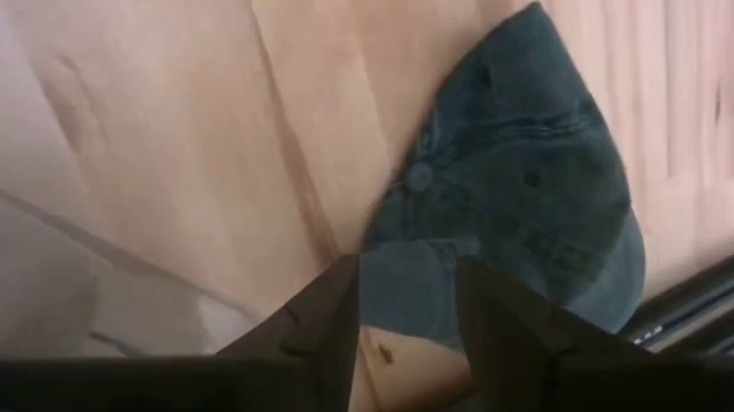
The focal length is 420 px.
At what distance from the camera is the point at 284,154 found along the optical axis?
0.206 meters

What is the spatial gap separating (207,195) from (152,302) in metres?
0.059

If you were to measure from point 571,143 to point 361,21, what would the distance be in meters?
0.117

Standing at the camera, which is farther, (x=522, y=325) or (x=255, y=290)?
(x=255, y=290)

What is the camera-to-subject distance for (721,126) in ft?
1.006

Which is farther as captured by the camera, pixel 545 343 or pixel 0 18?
pixel 0 18

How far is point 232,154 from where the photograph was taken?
0.198 metres

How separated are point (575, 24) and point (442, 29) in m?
0.090

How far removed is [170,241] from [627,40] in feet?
0.965

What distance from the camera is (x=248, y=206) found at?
206mm

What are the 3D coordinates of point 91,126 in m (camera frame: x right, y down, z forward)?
(-0.118, -0.034, 0.177)

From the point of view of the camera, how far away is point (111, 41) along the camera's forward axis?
172 mm

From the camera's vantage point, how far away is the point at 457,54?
0.732 feet

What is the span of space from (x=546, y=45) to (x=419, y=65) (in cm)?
6.3

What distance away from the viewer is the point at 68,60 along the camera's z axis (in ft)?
0.555

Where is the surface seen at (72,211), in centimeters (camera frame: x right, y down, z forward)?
(-12.9, 0.2, 18.2)

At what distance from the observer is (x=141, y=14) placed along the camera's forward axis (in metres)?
0.173

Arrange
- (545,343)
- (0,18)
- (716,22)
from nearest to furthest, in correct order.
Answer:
(545,343) < (0,18) < (716,22)

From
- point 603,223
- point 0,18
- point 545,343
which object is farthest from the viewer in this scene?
point 603,223

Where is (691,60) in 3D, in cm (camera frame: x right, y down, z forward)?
(22.6, -10.1, 28.1)

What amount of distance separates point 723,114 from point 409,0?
0.878 feet

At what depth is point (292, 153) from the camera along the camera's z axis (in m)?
0.207
